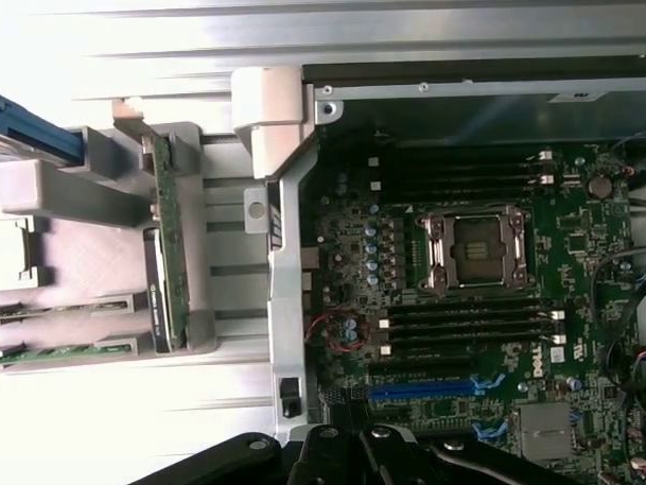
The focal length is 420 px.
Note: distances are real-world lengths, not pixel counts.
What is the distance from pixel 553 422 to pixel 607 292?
124mm

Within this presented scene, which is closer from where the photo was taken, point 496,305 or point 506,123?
point 506,123

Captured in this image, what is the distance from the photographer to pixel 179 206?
0.350 metres

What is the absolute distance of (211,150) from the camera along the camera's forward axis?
0.383 meters

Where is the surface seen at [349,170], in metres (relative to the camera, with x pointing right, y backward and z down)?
(0.023, -0.364, -0.063)

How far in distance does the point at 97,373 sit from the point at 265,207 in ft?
0.860

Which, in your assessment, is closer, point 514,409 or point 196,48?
point 514,409

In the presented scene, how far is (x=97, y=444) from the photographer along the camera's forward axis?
37.0 cm

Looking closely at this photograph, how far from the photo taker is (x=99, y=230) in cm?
36.8

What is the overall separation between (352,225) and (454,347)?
0.138 metres

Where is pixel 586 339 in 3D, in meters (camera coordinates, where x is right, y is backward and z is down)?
(0.232, -0.364, 0.085)

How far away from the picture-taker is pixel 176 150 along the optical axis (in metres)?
0.340

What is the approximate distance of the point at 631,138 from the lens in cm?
35.1

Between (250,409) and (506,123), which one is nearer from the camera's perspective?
(506,123)

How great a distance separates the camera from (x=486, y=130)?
324mm

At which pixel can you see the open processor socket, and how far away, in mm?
(476, 252), 362 mm

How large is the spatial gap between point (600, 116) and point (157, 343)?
14.13 inches

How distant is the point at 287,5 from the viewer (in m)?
0.389
